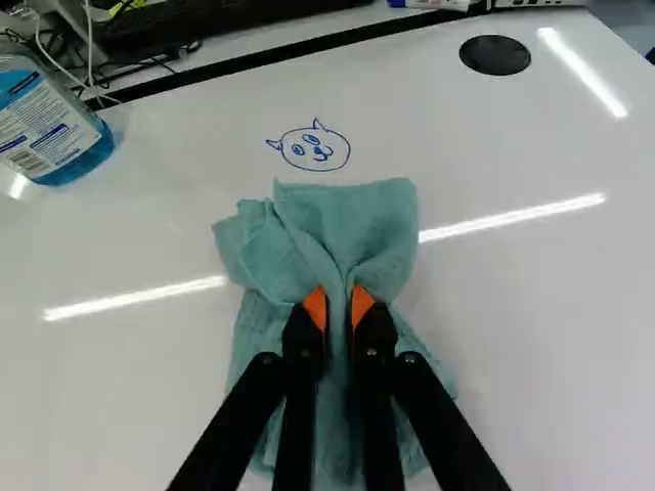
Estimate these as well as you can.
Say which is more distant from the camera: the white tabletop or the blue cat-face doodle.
The blue cat-face doodle
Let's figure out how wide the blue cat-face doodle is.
~7.4 centimeters
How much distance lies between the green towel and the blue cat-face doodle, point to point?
~14.7 centimeters
